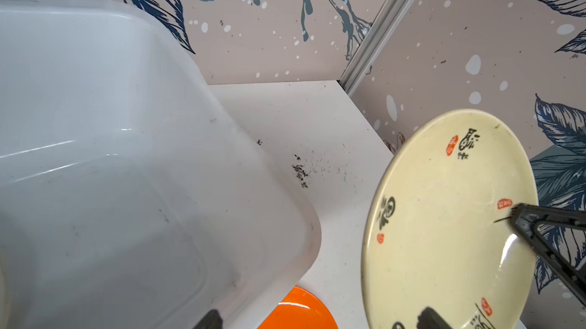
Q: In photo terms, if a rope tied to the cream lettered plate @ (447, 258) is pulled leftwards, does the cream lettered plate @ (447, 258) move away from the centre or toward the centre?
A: toward the centre
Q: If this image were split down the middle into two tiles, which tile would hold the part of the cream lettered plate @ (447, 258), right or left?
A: right
